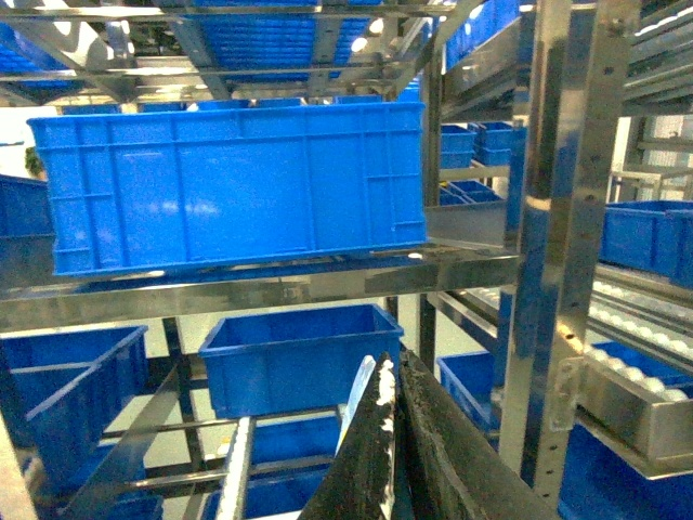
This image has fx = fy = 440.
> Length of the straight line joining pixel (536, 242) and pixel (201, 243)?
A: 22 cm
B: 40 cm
B
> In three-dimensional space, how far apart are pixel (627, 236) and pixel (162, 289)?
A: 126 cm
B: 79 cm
A
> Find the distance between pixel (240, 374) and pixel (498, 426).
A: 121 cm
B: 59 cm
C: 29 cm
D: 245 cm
B
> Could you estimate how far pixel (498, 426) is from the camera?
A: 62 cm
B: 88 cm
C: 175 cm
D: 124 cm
A
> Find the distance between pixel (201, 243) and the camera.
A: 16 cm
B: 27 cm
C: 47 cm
C
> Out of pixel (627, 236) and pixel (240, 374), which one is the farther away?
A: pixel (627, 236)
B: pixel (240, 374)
A
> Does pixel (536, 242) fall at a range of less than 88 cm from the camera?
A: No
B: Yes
B
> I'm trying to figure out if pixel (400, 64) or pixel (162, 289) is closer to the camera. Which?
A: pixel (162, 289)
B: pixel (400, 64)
A
